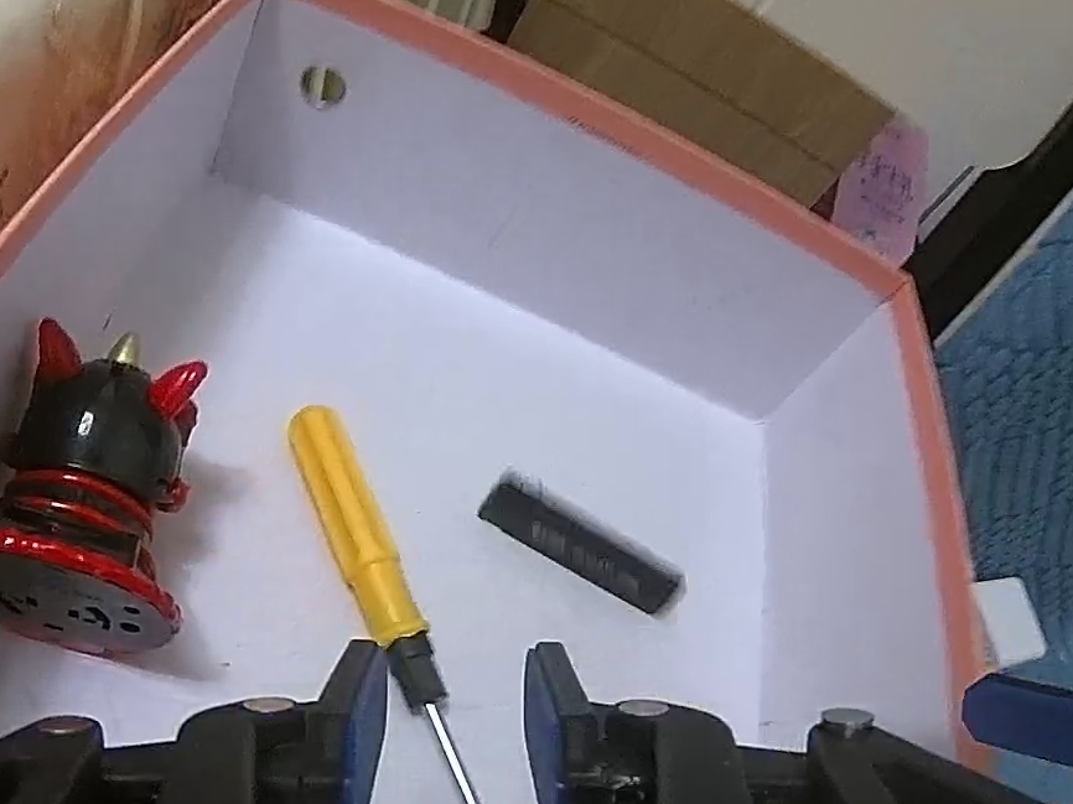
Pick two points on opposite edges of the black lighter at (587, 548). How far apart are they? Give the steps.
Real size ≈ 9.0 cm
Opposite edges: (491, 489), (675, 602)
Size in the image = √((675 − 491)² + (602 − 489)²) = 216 px
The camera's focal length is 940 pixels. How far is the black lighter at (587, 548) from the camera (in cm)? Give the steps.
Distance from the camera = focal length × real size ÷ size in the image = 940 × 9.0 ÷ 216 = 39.2 cm
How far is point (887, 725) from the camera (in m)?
0.294
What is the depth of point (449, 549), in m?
0.358
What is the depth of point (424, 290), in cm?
42.5
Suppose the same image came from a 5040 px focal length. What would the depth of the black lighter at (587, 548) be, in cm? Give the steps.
Distance from the camera = focal length × real size ÷ size in the image = 5040 × 9.0 ÷ 216 = 210.0 cm
